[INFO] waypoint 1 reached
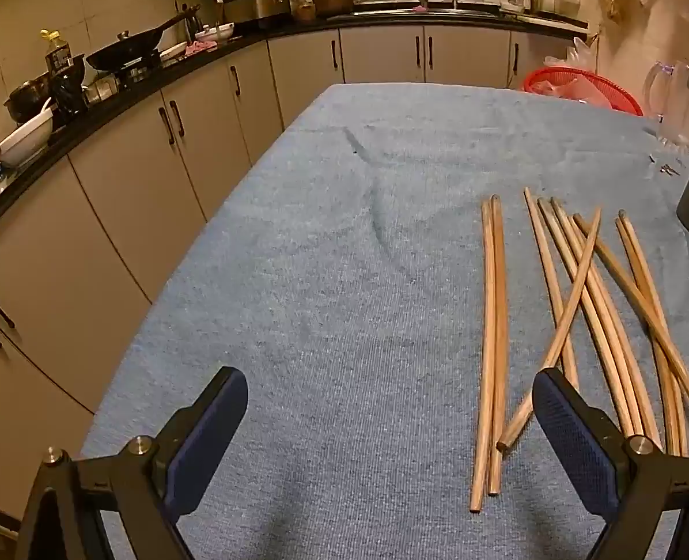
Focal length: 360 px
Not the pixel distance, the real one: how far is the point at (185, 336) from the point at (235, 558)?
Approximately 14.3 centimetres.
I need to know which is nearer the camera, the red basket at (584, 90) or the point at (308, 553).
The point at (308, 553).
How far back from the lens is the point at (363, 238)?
Approximately 26.5 centimetres.
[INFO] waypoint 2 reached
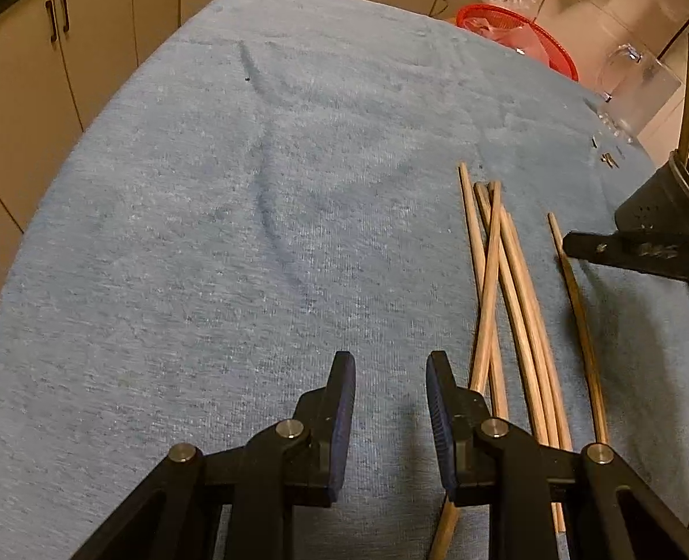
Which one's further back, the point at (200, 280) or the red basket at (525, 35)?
The red basket at (525, 35).
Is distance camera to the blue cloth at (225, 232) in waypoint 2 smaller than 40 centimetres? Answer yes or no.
Yes.
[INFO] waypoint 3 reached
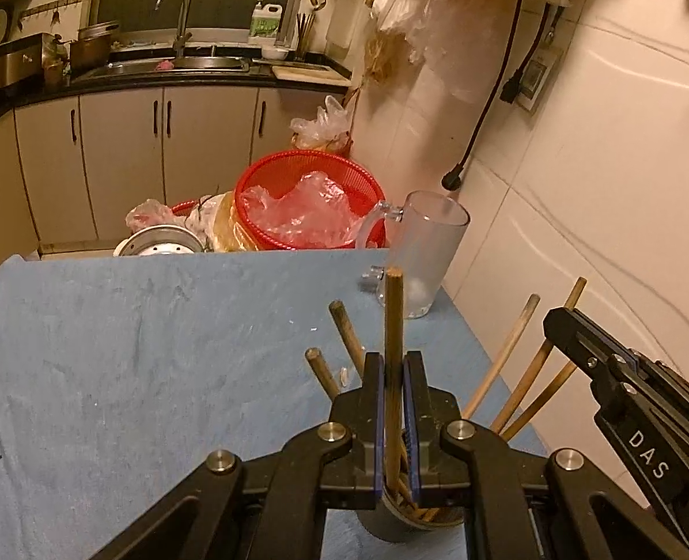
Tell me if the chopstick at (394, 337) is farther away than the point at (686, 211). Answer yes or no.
No.
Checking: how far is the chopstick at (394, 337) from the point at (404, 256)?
Approximately 31.8 centimetres.
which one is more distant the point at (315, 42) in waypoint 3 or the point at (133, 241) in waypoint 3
The point at (315, 42) in waypoint 3.
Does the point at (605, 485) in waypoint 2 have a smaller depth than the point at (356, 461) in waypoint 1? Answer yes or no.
Yes.
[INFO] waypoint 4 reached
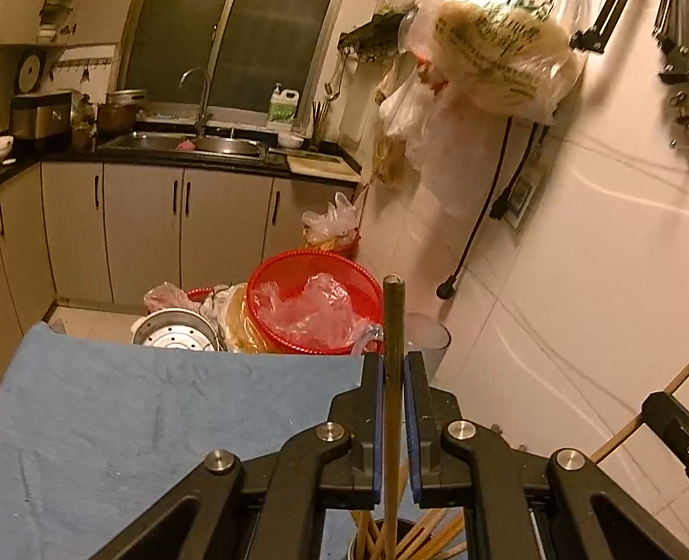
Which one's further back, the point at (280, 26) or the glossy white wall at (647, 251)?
The point at (280, 26).
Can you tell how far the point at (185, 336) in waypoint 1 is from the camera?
Approximately 21.8 centimetres.
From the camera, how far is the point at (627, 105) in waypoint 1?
Approximately 62.8 centimetres.
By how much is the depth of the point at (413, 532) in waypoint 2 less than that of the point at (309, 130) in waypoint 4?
160.8 centimetres.
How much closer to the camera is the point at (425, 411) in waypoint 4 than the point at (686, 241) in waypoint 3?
15.5 centimetres.
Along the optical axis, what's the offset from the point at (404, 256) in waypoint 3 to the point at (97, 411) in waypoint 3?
Approximately -14.8 centimetres.
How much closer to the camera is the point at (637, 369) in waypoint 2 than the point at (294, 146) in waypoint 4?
141.3 centimetres.
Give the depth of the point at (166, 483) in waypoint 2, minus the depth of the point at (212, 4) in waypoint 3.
-122.3 centimetres.
